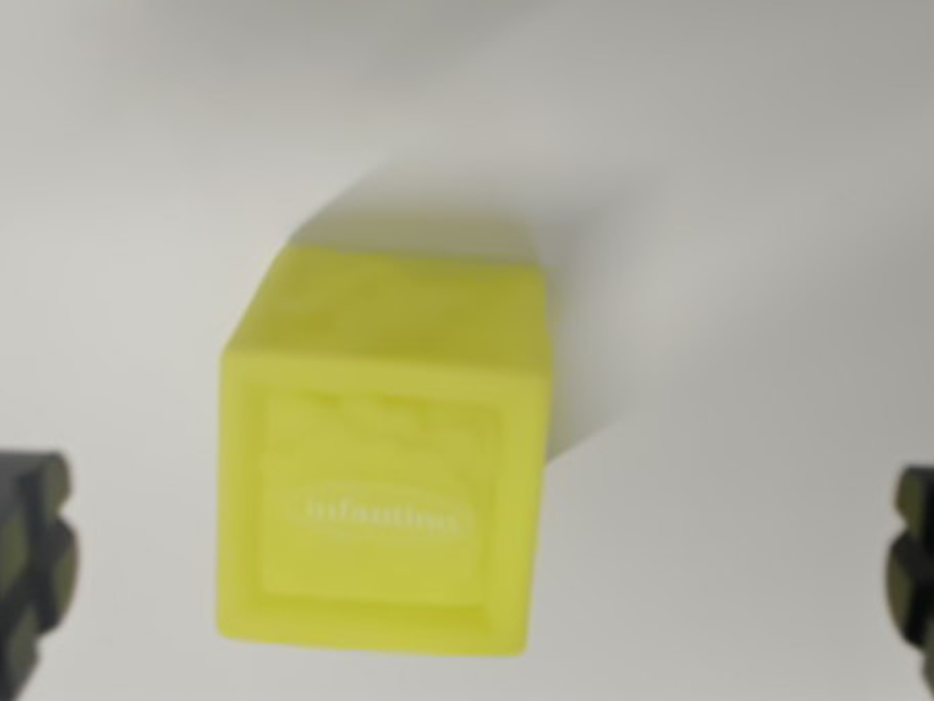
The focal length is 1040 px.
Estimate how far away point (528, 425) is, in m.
0.17
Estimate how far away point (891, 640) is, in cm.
24.5
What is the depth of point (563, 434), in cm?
23.2
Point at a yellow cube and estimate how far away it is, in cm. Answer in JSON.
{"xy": [386, 386], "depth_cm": 17.5}
